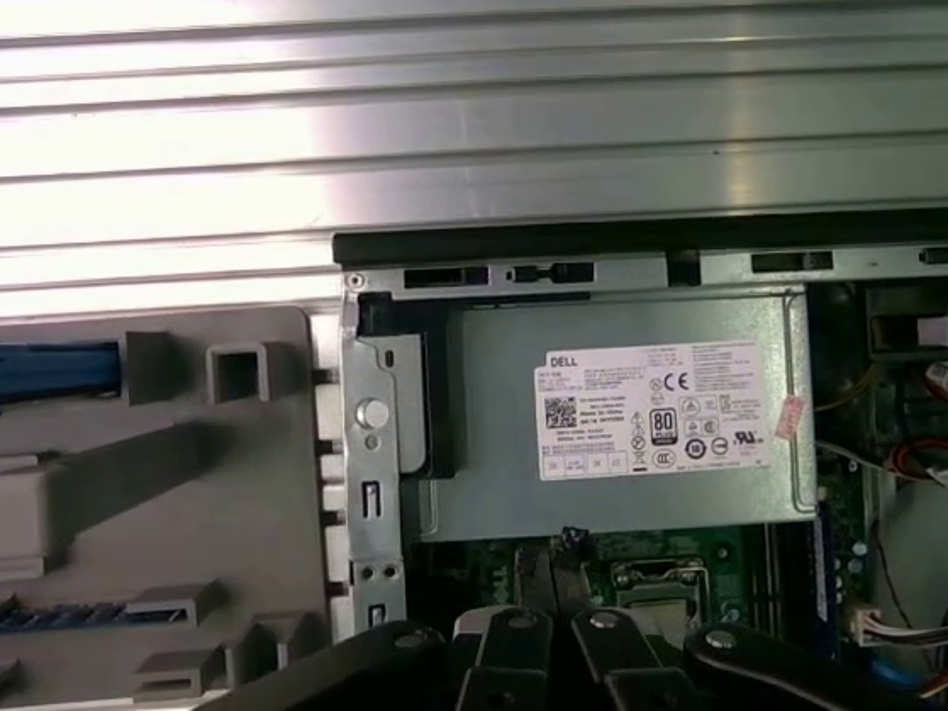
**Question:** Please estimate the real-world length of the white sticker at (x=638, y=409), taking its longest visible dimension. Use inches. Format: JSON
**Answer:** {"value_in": 3.0}

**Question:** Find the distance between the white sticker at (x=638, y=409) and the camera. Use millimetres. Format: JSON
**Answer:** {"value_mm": 222}

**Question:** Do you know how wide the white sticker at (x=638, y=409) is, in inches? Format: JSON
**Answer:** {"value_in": 1.6}

